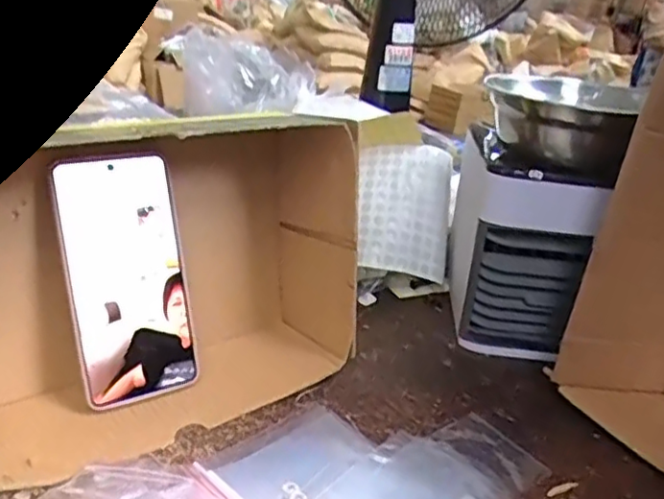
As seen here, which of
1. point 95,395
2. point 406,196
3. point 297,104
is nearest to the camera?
point 95,395

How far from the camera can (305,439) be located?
41.9 cm

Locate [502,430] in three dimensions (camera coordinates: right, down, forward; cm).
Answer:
(12.1, 12.9, 45.5)

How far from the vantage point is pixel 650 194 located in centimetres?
45.3

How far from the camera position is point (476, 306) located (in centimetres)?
53.5

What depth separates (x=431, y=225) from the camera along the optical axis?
24.38 inches

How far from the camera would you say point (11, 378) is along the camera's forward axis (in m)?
0.432

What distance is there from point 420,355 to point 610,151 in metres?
0.218

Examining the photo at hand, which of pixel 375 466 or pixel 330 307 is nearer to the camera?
pixel 375 466

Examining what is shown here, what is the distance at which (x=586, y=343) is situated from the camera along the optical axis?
1.556ft

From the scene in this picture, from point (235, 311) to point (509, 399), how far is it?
22.8 cm

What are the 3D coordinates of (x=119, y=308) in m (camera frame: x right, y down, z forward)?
(-0.143, 0.040, 0.431)

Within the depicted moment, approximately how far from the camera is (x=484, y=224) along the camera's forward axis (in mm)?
498

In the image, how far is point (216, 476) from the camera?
37.8 centimetres

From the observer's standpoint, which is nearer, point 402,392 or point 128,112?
point 402,392

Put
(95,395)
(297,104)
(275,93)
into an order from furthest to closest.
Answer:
(275,93), (297,104), (95,395)

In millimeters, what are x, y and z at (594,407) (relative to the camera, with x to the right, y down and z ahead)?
(192, 115, 467)

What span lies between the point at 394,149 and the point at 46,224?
0.349 m

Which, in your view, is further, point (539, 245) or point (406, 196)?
point (406, 196)

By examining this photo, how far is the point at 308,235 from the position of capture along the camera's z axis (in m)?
0.501

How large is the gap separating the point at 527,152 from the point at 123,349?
1.100ft

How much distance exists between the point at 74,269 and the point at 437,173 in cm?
35.8

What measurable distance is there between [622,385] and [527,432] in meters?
0.090
